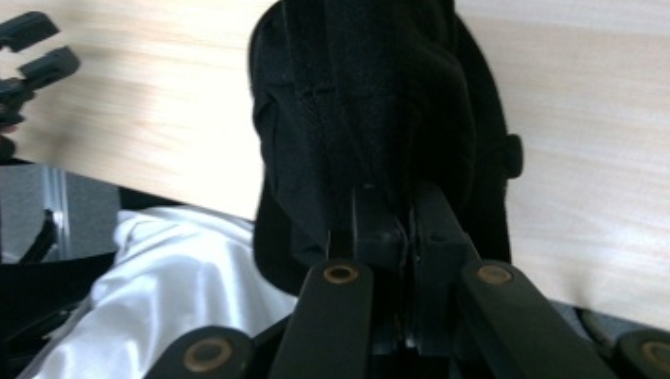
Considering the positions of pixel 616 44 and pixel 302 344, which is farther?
pixel 616 44

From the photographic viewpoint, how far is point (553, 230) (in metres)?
0.29

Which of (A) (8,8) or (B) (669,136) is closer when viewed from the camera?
(B) (669,136)

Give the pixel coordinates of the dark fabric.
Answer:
(372, 127)

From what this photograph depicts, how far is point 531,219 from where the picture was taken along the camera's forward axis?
292 mm

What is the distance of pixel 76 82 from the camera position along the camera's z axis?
419 mm

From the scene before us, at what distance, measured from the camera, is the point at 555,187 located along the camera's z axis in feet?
0.92

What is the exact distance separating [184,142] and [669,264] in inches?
15.69

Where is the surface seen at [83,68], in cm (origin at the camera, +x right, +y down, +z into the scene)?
(-24.6, -11.9, 41.1)

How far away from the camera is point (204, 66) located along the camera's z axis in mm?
360

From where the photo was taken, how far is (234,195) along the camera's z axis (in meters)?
0.38

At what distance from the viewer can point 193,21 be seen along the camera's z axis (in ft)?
1.16

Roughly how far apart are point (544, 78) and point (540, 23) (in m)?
0.04

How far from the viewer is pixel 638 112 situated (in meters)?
0.25

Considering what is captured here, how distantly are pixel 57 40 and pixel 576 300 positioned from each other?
52.2 cm

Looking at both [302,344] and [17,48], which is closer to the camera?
[302,344]

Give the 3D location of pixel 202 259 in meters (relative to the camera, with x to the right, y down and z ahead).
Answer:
(-0.141, 0.075, 0.450)

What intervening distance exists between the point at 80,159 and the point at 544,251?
45.5cm
